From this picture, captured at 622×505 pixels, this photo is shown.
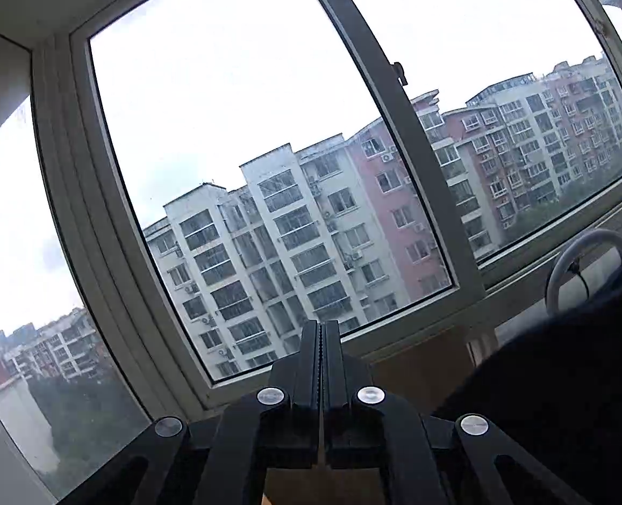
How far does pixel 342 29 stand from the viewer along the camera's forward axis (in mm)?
557

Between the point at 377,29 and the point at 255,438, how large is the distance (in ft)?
2.47

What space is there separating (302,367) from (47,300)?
0.75 m

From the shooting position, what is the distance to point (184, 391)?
0.64m

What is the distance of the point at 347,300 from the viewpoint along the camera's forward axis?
0.65 metres

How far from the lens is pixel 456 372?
582 millimetres

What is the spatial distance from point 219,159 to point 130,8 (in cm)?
48.5

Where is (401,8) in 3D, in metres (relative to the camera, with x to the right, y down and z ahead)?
(0.200, -0.552, 0.576)

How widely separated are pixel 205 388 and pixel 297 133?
21.98 inches

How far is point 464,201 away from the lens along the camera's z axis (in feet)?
2.12

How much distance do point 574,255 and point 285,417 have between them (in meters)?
0.69

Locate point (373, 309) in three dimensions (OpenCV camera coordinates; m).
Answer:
(0.126, 0.114, 0.650)

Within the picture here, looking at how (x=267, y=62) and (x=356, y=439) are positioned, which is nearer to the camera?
(x=356, y=439)

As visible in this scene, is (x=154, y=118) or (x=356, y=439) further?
(x=154, y=118)

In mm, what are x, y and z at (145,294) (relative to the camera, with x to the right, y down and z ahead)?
(-337, 86, 610)

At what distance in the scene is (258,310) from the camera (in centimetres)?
64.9

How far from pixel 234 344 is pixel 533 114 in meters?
0.87

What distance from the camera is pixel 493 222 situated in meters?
0.65

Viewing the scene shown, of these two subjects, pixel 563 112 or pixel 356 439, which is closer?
pixel 356 439

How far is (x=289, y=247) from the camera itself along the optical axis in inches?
24.88

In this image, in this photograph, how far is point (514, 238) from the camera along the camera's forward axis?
2.169 ft
